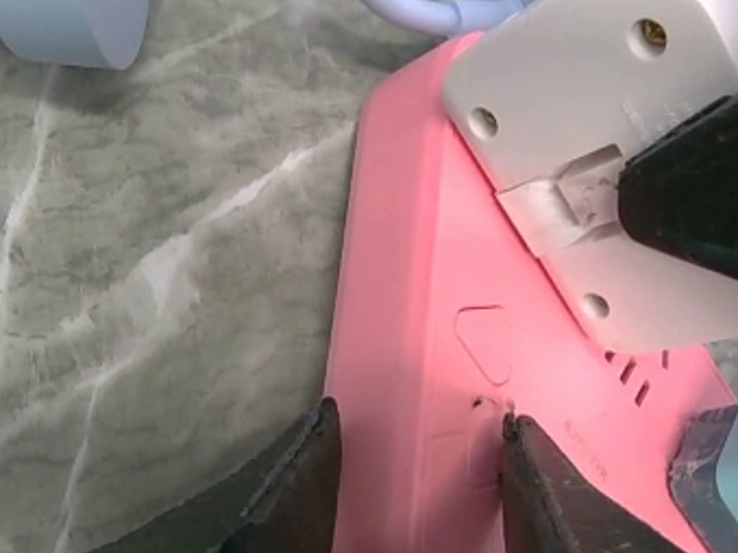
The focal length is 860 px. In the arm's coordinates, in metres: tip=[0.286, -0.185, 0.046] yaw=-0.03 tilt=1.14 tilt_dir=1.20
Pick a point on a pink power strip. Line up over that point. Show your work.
Pink power strip: at (453, 334)
Going straight down, the gripper lands at: (420, 429)
Error right in the image ~ 0.002 m
Error up in the image ~ 0.016 m
Image right, in the arm's axes = (cos(yaw), sin(yaw)) = (cos(-0.03), sin(-0.03)) = (1.000, -0.030)
Image up, in the arm's axes = (-sin(yaw), cos(yaw)) = (0.030, 1.000)
Move = error right * image right + error up * image up = 0.002 * (1.000, -0.030) + 0.016 * (0.030, 1.000) = (0.002, 0.016) m
Goal = tip + move = (0.286, -0.185) + (0.002, 0.016) = (0.288, -0.169) m
Length of the move = sqrt(0.002**2 + 0.016**2) = 0.016 m
Lined up before moving (within 0.02 m)? 0.016 < 0.02, so yes
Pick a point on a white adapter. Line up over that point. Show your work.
White adapter: at (571, 88)
Going straight down, the gripper lands at: (420, 429)
Error right in the image ~ 0.005 m
Error up in the image ~ 0.052 m
Image right, in the arm's axes = (cos(yaw), sin(yaw)) = (cos(-0.03), sin(-0.03)) = (1.000, -0.030)
Image up, in the arm's axes = (-sin(yaw), cos(yaw)) = (0.030, 1.000)
Move = error right * image right + error up * image up = 0.005 * (1.000, -0.030) + 0.052 * (0.030, 1.000) = (0.007, 0.052) m
Goal = tip + move = (0.286, -0.185) + (0.007, 0.052) = (0.293, -0.133) m
Length of the move = sqrt(0.007**2 + 0.052**2) = 0.052 m
Lined up before moving (within 0.02 m)? 0.052 >= 0.02, so no
